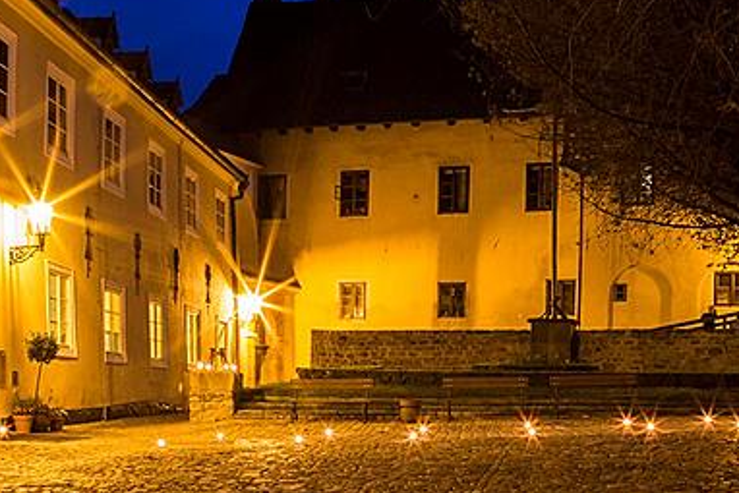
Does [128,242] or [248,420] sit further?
[128,242]

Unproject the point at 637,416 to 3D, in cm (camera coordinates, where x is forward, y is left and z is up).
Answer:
(2092, -401, -256)

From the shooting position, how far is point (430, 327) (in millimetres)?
40054

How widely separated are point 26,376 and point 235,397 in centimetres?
380

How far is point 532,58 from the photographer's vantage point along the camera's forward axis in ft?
38.8

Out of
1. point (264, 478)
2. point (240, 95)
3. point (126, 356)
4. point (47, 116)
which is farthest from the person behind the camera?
point (240, 95)

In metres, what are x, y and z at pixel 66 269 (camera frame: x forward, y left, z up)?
(21.94, 4.96, -0.38)

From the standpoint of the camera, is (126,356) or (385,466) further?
(126,356)

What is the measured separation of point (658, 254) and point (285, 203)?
11123 millimetres

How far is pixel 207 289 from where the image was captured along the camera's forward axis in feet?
111

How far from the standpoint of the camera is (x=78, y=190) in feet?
74.8

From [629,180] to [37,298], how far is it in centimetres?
915

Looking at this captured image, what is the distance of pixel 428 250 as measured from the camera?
4012 centimetres

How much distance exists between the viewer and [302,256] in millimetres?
40934

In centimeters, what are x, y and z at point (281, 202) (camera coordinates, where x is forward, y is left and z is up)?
(4140, 270, 136)

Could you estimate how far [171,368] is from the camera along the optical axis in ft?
94.9

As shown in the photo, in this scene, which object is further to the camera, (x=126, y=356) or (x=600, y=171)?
(x=126, y=356)

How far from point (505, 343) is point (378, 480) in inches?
901

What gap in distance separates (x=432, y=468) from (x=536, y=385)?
1083cm

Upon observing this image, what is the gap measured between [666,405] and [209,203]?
1603cm

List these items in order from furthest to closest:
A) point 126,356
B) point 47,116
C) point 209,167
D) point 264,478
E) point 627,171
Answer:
point 209,167 → point 126,356 → point 47,116 → point 627,171 → point 264,478

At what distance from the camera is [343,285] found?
135 ft

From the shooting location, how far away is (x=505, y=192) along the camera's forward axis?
129 ft
